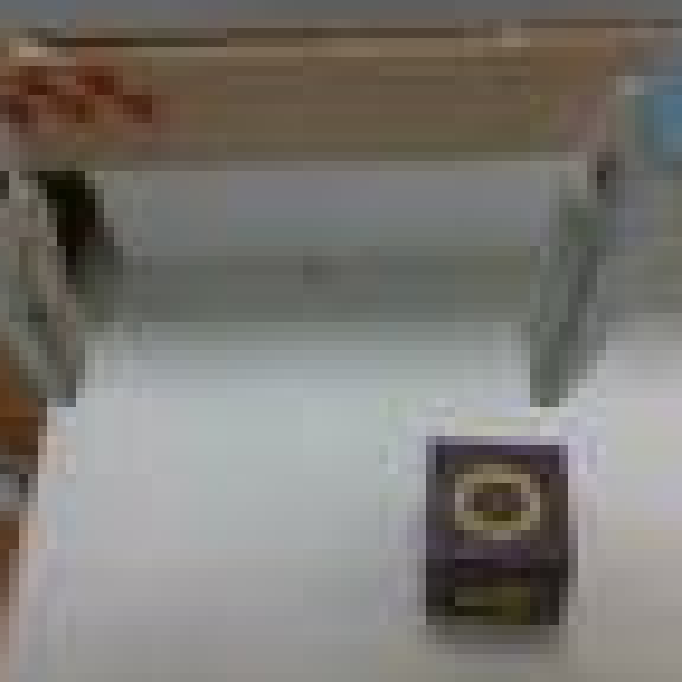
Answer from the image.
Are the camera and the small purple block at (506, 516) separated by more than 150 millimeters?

Yes

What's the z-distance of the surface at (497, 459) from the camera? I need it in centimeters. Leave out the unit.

25.4

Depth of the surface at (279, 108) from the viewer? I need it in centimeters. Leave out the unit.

25.1

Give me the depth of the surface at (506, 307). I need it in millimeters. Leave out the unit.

325

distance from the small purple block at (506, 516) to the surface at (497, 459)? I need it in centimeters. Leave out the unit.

1.6

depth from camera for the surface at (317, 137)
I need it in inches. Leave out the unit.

10.2

